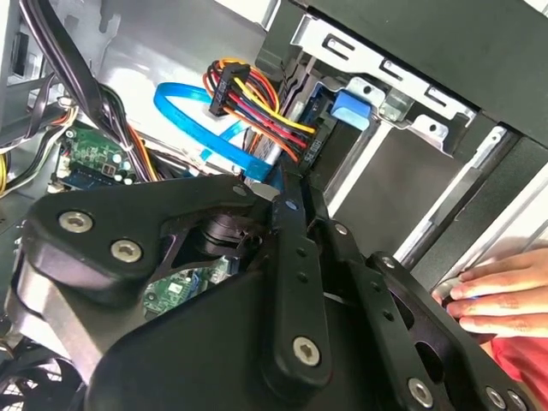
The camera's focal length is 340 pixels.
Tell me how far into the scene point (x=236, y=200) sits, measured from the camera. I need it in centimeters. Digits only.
10.9
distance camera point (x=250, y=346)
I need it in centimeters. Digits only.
6.7
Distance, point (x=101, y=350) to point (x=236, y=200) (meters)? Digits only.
0.059
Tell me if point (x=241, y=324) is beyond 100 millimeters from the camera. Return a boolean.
false
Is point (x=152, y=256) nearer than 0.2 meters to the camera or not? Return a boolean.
true
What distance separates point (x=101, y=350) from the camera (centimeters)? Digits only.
6.0
